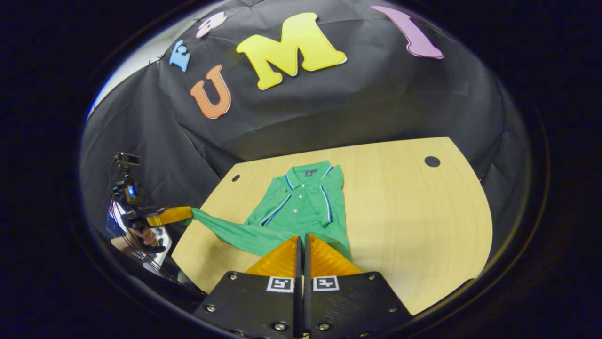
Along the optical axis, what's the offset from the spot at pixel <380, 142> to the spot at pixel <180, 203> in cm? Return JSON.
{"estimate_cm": 30.4}
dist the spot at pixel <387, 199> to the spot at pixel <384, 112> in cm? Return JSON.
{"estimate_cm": 33.3}
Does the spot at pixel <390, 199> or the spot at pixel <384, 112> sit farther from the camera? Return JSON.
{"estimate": "spot at pixel <384, 112>"}
